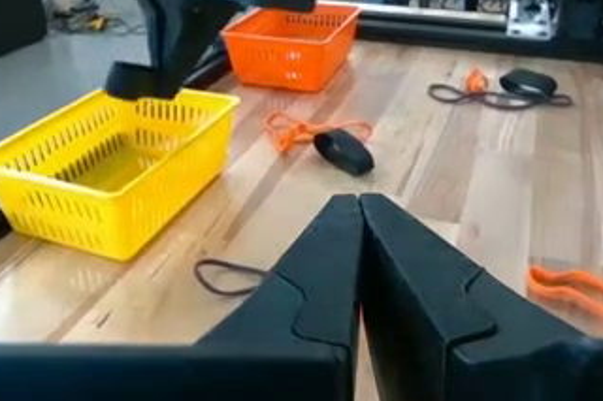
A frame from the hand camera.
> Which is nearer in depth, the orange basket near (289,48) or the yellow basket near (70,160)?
The yellow basket
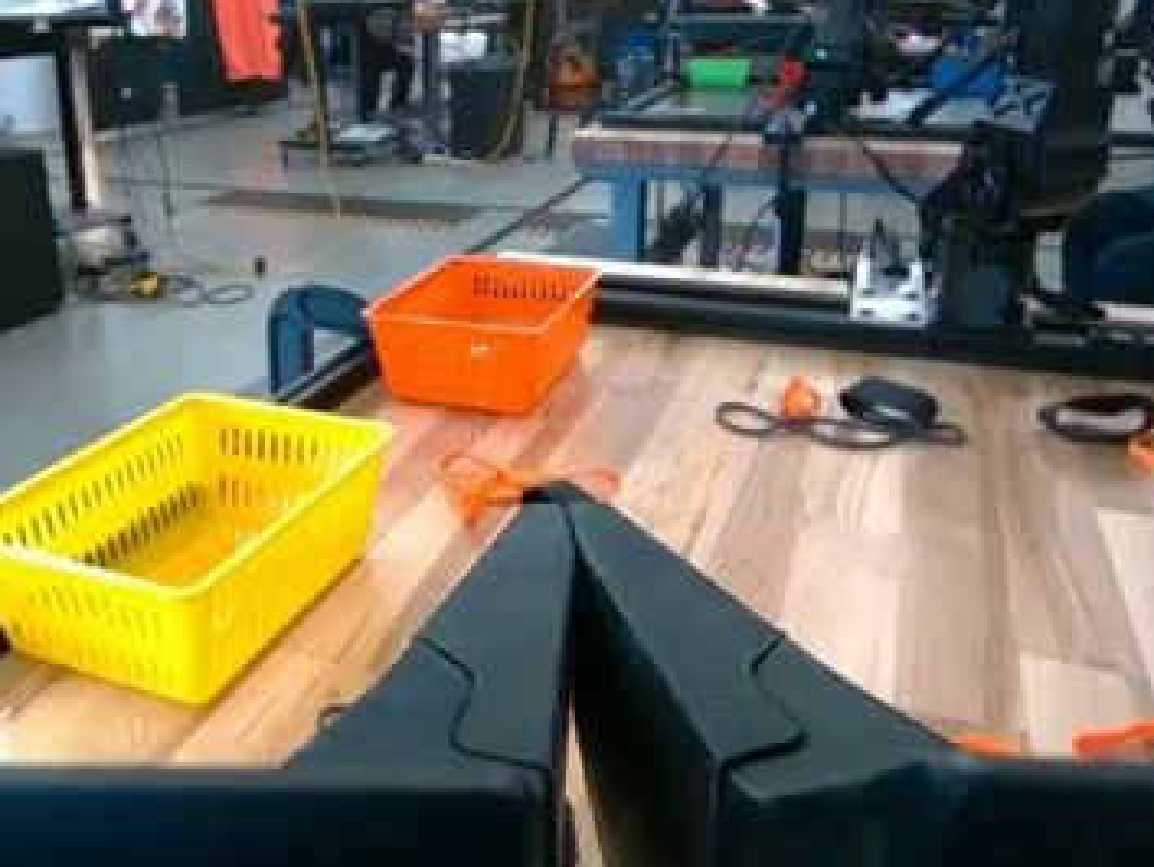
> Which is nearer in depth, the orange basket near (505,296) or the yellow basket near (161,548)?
The yellow basket
